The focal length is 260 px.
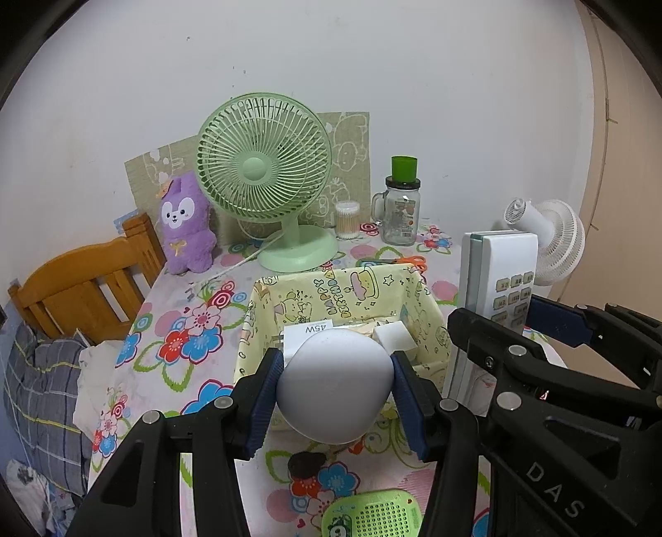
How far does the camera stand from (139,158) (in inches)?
16.28

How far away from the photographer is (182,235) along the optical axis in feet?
1.514

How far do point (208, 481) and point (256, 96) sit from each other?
15.37 inches

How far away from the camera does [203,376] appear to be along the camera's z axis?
30.5cm

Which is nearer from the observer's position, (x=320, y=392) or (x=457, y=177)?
(x=320, y=392)

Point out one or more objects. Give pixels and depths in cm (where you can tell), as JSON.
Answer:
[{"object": "yellow cartoon-print fabric box", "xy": [364, 289], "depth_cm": 31.8}, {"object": "green perforated gadget", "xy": [372, 516]}, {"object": "white block", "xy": [395, 334], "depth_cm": 29.3}, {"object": "green desk fan", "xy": [265, 173], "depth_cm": 32.7}]

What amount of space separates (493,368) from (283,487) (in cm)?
23.3

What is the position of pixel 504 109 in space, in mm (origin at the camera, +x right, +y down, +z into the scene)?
(513, -540, 487)

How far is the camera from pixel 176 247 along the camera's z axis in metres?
0.469

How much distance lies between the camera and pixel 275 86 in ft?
1.335

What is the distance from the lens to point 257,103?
272mm

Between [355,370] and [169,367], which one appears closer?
[355,370]

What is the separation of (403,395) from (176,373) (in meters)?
0.346

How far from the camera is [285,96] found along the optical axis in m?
0.270

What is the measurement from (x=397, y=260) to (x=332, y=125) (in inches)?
13.26

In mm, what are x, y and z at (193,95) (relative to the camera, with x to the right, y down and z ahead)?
(-305, -423, 370)

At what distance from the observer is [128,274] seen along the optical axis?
557 millimetres

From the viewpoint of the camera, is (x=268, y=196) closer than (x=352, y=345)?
No
